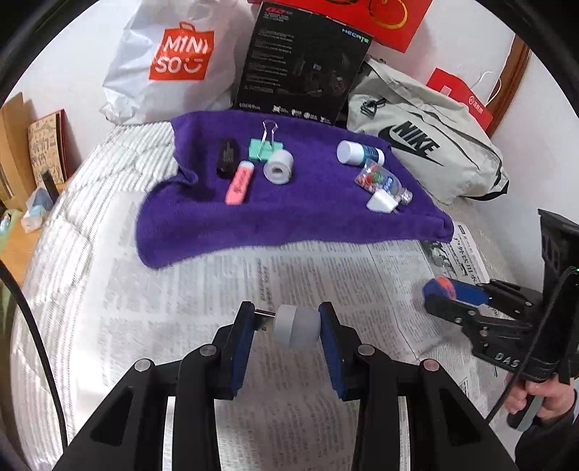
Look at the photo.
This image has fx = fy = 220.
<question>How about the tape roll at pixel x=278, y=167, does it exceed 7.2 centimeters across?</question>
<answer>no</answer>
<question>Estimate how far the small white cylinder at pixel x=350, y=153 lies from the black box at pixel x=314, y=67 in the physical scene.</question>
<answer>It's about 19.4 centimeters.</answer>
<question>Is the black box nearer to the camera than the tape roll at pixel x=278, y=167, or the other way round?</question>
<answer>The tape roll, it seems.</answer>
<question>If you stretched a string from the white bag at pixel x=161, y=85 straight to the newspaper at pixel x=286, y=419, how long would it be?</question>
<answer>Somewhere around 41.1 centimeters.</answer>
